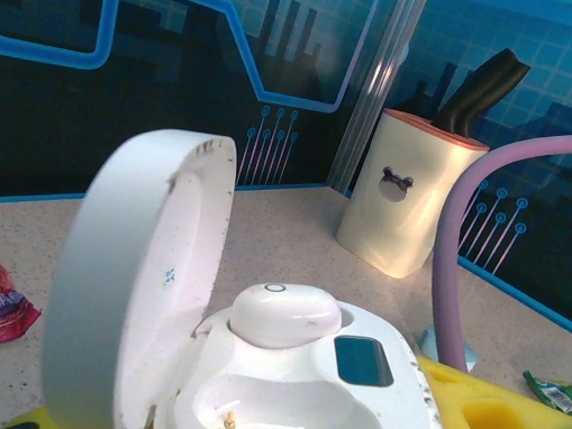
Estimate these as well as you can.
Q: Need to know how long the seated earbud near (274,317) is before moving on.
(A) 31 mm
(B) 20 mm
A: B
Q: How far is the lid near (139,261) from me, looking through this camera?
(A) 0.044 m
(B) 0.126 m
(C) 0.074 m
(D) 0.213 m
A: A
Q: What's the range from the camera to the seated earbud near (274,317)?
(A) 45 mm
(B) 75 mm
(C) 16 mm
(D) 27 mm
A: B
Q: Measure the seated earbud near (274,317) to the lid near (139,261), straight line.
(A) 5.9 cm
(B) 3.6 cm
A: B
